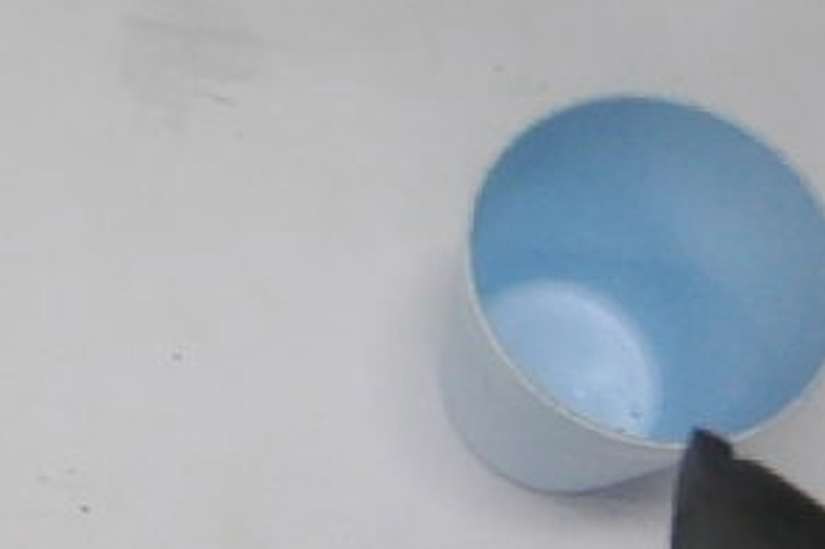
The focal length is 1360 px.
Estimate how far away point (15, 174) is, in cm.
35.3
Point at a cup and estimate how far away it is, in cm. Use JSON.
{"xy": [653, 268], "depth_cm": 33.2}
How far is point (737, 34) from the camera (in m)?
0.391
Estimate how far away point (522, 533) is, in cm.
32.8
